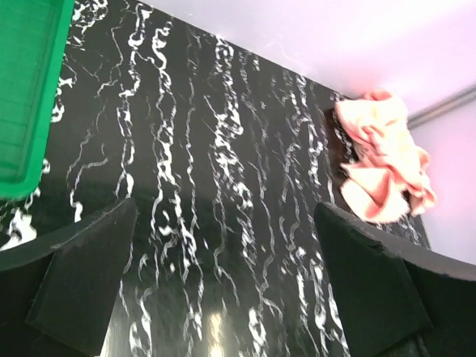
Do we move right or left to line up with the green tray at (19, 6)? left
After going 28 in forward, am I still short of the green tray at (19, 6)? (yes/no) no
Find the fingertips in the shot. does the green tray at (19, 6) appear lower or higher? higher
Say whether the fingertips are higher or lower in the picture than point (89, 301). higher
